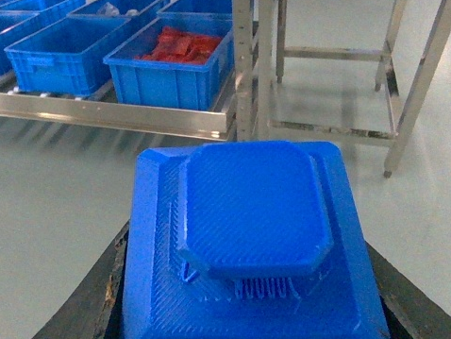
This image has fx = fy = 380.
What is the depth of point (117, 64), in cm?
120.9
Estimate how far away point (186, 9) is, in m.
1.875
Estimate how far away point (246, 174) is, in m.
0.072
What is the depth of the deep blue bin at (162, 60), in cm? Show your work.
Real span ≈ 41.4 cm
Edges: (107, 56), (229, 66)
Span in pixels = √((229 − 107)² + (66 − 56)²) = 122 px
Depth = focal length × real span / span in pixels = 380 × 41.4 / 122 = 129.0 cm
